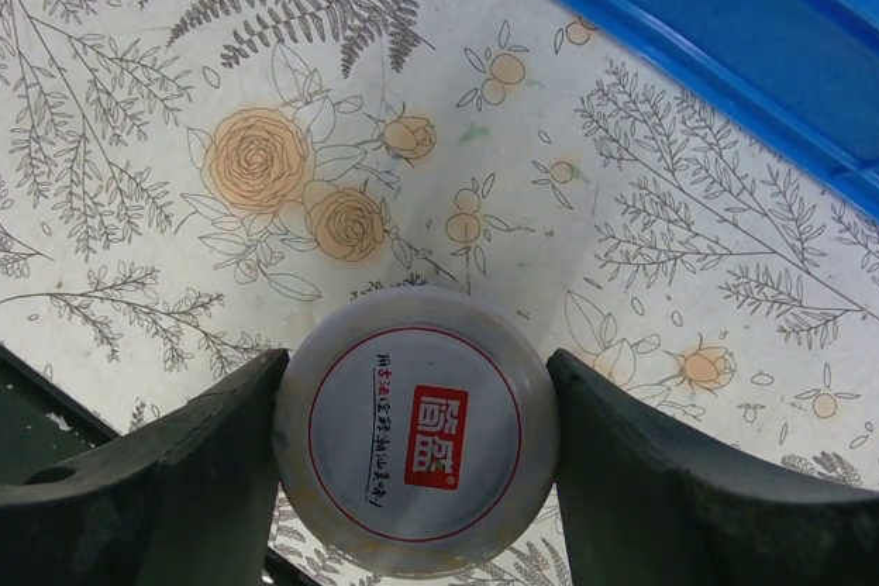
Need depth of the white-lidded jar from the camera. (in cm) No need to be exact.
Close to 13 centimeters.
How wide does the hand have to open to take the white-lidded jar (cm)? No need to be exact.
That'd be about 6 centimeters.
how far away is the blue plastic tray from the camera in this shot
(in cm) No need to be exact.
Close to 17 centimeters.
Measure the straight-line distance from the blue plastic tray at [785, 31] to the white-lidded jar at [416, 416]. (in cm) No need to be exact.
About 15 centimeters.
